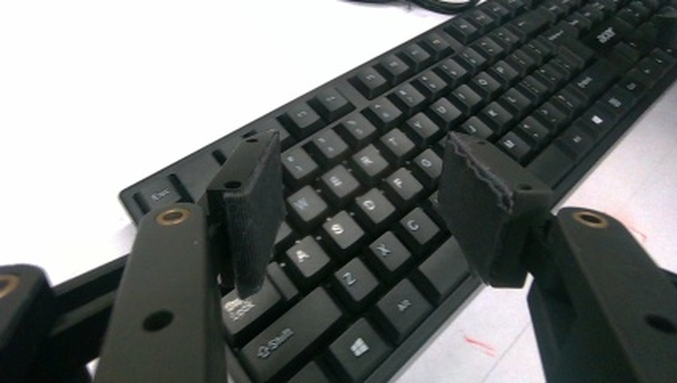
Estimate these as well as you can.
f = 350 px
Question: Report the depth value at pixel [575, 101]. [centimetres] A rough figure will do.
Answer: Estimated at 20 cm.

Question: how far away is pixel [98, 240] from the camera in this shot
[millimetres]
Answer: I'd say 153 mm.

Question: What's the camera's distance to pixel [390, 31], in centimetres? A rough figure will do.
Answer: 25 cm from the camera.

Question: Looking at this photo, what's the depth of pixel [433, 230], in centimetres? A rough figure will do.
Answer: Somewhere near 15 cm.

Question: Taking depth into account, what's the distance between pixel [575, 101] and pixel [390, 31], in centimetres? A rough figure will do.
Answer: Looks like 13 cm.

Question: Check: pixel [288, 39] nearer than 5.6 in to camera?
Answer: No.

